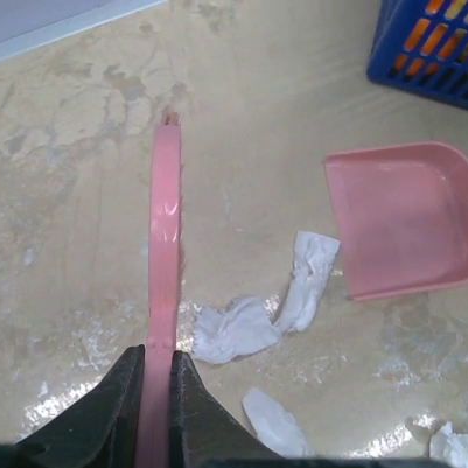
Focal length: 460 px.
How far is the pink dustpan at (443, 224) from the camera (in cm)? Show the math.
Real span: about 13.4 cm
Edges: (432, 142), (452, 285)
Span in the image = sqrt((452 - 432)^2 + (285 - 142)^2) = 144 px
Distance from the camera = focal length * real span / span in the image = 460 * 13.4 / 144 = 42.8 cm
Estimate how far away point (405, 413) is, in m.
0.39
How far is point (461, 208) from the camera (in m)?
0.42
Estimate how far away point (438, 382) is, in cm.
39.5
